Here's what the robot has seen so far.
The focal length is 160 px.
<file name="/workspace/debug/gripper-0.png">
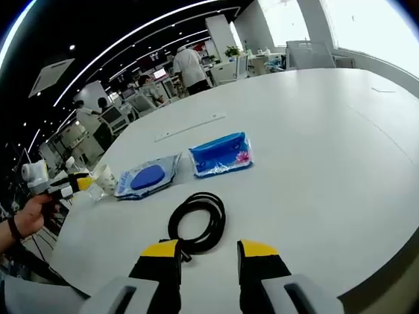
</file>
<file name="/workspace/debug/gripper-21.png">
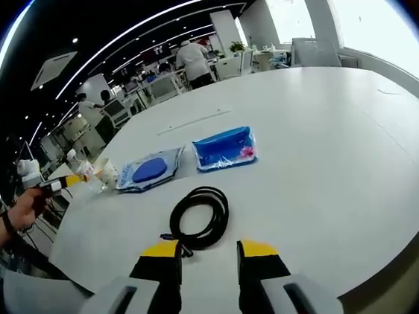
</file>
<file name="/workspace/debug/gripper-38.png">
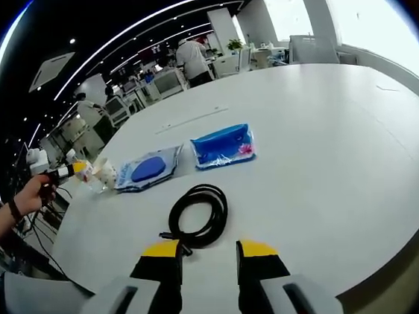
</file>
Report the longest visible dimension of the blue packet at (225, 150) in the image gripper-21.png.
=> around 13.2 centimetres
